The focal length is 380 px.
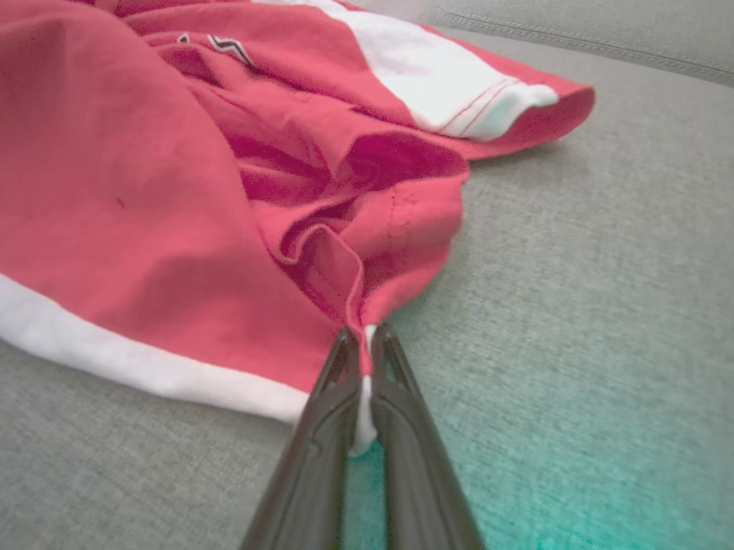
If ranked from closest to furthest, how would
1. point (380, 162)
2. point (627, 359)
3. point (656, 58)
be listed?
point (627, 359)
point (380, 162)
point (656, 58)

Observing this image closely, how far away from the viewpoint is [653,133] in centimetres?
16.4

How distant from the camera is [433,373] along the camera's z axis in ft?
0.305

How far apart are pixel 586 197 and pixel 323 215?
0.093 meters

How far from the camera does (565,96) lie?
13.2 centimetres

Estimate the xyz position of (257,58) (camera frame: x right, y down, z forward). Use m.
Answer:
(-0.042, -0.082, 0.148)

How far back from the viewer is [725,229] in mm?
125

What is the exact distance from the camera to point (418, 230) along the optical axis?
98 mm

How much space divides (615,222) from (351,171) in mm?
88

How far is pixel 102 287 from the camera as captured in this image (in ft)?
0.322

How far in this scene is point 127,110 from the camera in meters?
0.101

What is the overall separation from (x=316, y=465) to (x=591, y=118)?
184 millimetres

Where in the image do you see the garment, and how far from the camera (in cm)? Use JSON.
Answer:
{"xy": [100, 192], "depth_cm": 10.7}

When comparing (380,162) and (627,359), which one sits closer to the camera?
(627,359)

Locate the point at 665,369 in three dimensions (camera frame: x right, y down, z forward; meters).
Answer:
(0.076, 0.024, 0.093)

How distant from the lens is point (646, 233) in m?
0.123

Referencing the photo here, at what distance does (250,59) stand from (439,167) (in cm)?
8.8

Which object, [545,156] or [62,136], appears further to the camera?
[545,156]
